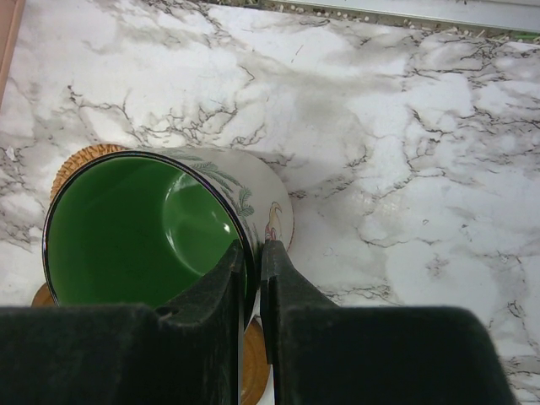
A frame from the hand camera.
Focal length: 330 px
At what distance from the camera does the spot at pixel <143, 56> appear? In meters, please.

0.26 m

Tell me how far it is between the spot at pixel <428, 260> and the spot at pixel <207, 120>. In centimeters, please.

20 cm

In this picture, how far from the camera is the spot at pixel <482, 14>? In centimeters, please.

22 cm

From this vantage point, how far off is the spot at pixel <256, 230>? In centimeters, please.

15 cm

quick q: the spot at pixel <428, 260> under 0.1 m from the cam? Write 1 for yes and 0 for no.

0

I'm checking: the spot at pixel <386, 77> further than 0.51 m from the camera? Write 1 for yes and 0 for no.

0

